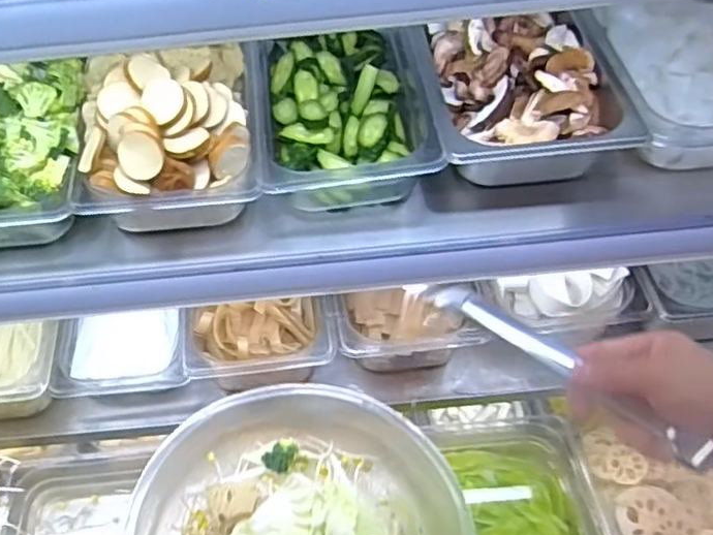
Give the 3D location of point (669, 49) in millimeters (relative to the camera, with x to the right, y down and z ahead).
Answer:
(298, -210, 682)

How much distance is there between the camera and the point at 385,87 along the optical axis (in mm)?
690

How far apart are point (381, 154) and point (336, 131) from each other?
4.9 cm

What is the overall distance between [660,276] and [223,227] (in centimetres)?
52.9

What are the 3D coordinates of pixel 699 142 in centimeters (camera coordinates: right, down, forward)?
(30.6, -11.3, 63.9)

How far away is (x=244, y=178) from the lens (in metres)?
0.58

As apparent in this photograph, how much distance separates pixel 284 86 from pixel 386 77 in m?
0.11

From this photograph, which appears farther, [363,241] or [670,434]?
[363,241]

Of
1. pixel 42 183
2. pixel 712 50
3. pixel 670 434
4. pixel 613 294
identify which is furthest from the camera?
pixel 613 294

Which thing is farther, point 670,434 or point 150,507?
point 150,507

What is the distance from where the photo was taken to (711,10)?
0.73 metres

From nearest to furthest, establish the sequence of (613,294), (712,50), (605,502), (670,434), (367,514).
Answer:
(670,434) < (367,514) < (712,50) < (613,294) < (605,502)

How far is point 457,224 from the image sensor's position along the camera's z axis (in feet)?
2.21

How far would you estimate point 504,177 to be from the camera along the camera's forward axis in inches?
25.34

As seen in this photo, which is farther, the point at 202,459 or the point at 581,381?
the point at 202,459

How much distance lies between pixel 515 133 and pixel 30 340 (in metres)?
0.58

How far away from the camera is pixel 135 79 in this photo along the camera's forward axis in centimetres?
56.5

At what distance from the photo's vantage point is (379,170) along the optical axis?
0.60 m

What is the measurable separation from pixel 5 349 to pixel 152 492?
0.966ft

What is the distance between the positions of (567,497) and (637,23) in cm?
60.5

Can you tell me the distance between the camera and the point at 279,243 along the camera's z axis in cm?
65.2

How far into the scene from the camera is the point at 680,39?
686mm

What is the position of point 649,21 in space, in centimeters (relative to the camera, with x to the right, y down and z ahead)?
(29.5, -25.0, 71.9)
